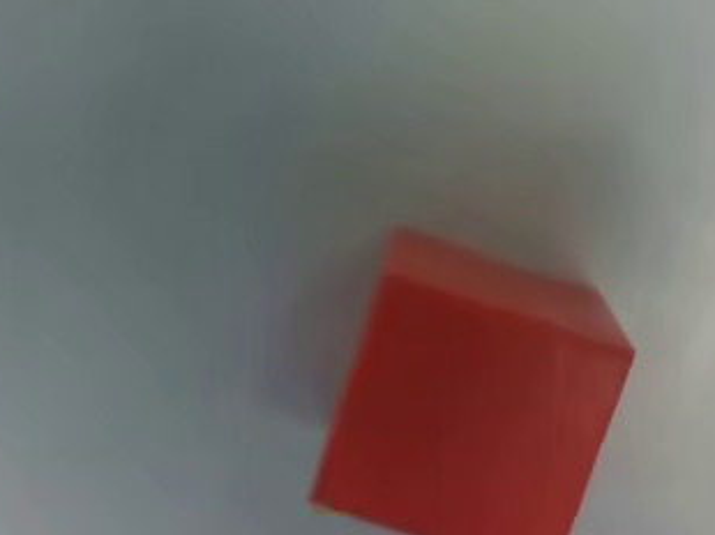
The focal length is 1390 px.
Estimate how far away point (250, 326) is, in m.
0.260
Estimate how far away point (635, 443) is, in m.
0.256
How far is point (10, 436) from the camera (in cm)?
26.8
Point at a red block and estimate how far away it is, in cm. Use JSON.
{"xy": [490, 367], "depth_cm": 21.8}
